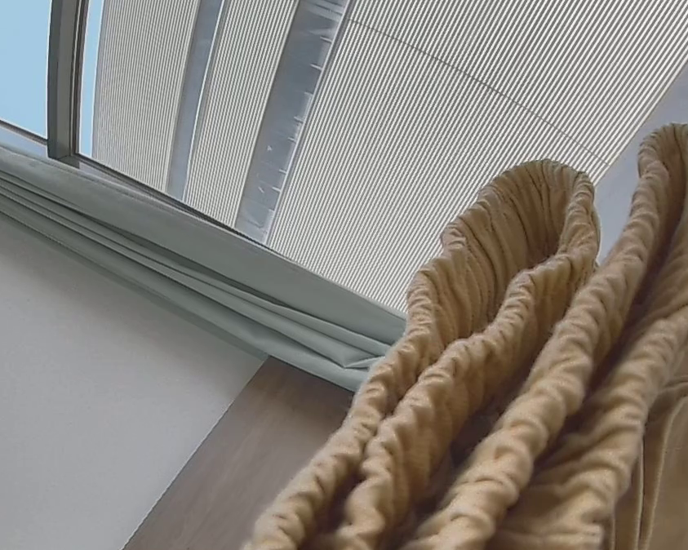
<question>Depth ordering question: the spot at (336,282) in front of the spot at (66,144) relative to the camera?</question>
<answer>yep</answer>
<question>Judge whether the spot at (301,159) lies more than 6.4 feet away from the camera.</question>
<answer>nope</answer>
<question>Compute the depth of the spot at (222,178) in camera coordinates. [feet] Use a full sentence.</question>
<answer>The spot at (222,178) appears at a camera distance of 4.3 feet.</answer>
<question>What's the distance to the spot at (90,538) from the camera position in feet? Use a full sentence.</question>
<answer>Measured from the camera, the spot at (90,538) is 2.5 feet away.</answer>
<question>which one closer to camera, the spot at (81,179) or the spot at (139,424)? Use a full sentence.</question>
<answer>Weighing the spot at (81,179) against the spot at (139,424) for camera distance, the nearer is the spot at (139,424).</answer>
